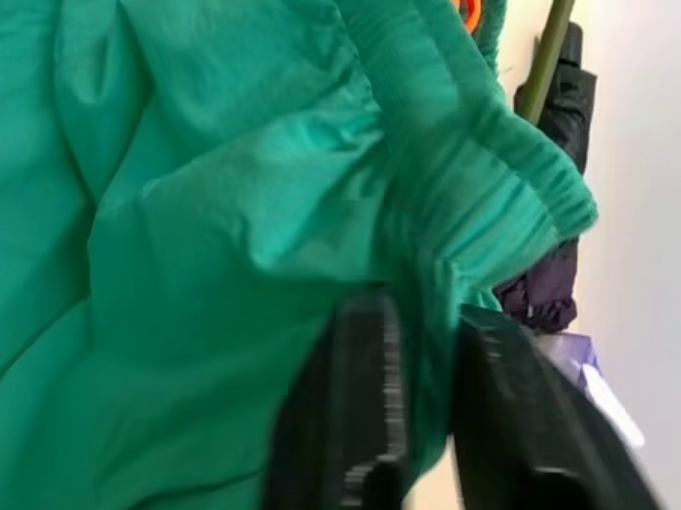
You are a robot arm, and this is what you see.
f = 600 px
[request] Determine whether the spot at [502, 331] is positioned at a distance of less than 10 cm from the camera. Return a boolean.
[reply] true
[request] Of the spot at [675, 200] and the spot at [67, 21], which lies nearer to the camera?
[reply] spot at [67, 21]
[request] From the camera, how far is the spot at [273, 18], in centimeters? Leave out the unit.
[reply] 13.4
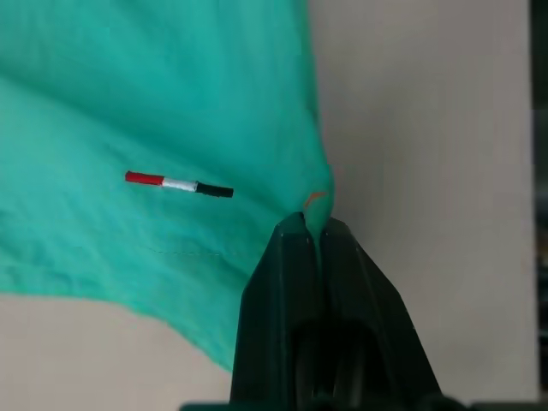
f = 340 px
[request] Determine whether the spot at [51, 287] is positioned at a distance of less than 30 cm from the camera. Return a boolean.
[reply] true
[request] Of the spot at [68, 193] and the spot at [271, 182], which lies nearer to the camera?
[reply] spot at [271, 182]
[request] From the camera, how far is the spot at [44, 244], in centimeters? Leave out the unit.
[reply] 14.1
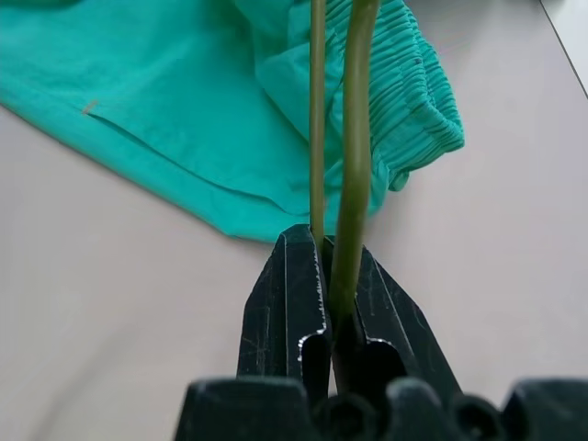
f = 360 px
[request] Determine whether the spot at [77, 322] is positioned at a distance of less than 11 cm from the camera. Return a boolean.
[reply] false
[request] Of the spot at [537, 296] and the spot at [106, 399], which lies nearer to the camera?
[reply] spot at [106, 399]
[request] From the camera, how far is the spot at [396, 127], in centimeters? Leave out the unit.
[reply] 12.4
